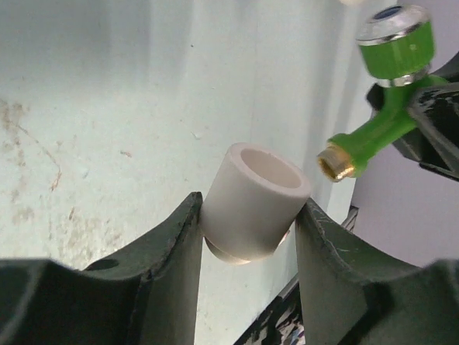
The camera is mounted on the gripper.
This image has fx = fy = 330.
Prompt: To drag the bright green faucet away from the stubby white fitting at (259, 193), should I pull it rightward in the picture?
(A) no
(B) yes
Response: B

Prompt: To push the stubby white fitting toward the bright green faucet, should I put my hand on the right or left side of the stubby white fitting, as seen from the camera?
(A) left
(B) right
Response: A

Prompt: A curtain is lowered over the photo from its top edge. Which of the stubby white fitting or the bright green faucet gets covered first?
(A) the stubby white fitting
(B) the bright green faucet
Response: B

